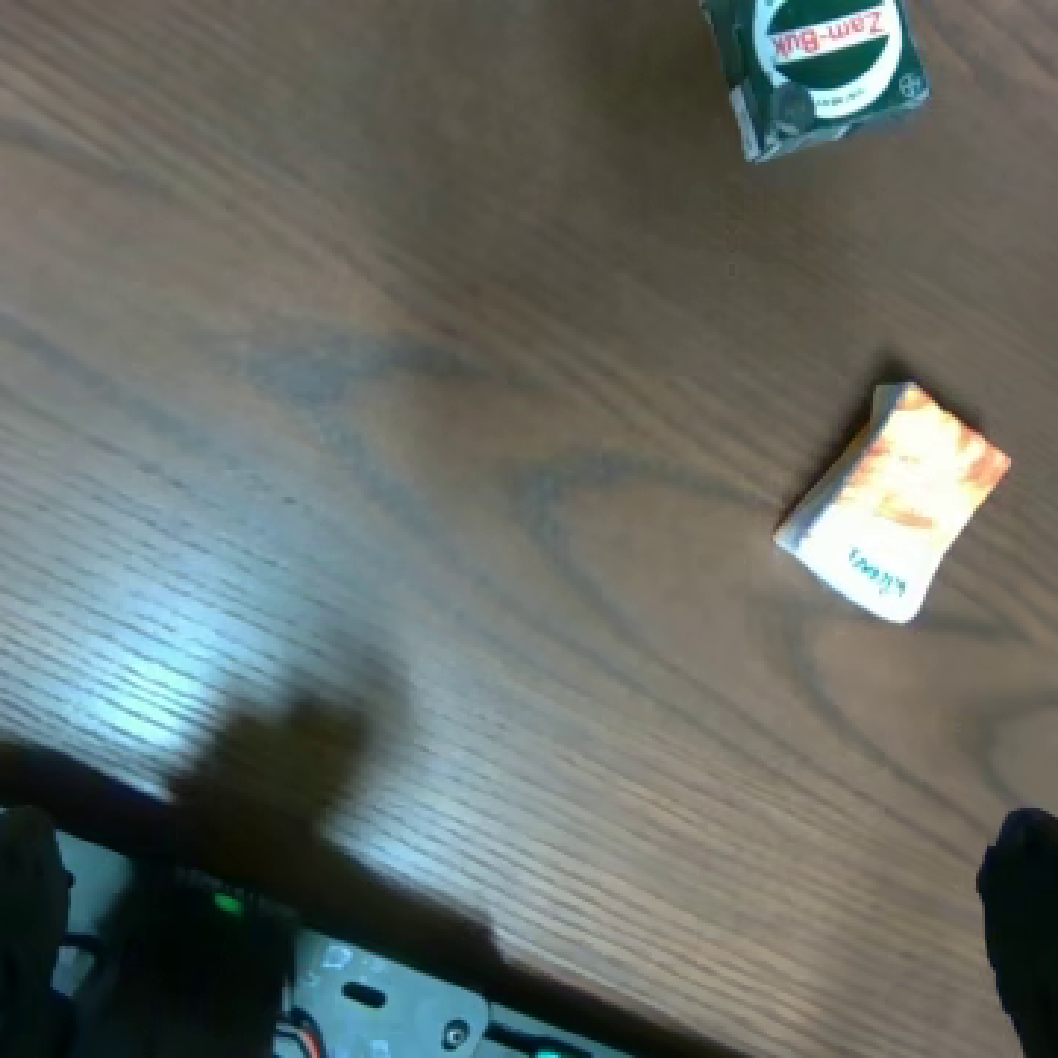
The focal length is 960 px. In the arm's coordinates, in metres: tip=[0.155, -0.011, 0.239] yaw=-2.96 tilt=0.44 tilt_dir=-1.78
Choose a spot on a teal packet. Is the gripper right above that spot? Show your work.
Teal packet: pixel (824, 74)
Spot straight below the gripper: (390, 586)
Gap right in the image ≈ 0.145 m
Gap up in the image ≈ 0.178 m
Image right, in the arm's axes = (cos(yaw), sin(yaw)) = (cos(-2.96), sin(-2.96)) = (-0.984, -0.181)
Image up, in the arm's axes = (-sin(yaw), cos(yaw)) = (0.181, -0.984)
Move = gap right × image right + gap up × image up = 0.145 × (-0.984, -0.181) + 0.178 × (0.181, -0.984) = (-0.110, -0.201) m
Goal = tip + move = (0.155, -0.011) + (-0.110, -0.201) = (0.045, -0.212) m
Length of the move = √((-0.110)² + (-0.201)²) = 0.229 m
Lined up (within 0.02 m)? 0.229 ≥ 0.02, so no
